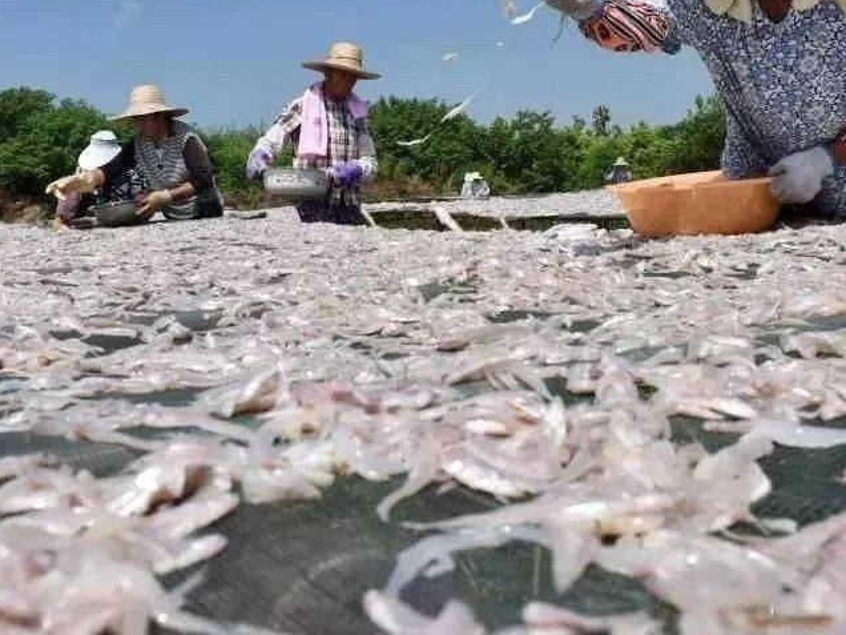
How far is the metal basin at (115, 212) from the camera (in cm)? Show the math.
Edge pixels: (94, 216), (137, 212)
Actual size ~ 36.7 cm
Size in the image = sqrt((137 - 94)**2 + (216 - 212)**2) = 43 px
Focal length ~ 970 px
Depth = focal length * actual size / size in the image = 970 * 36.7 / 43 = 827.9 cm
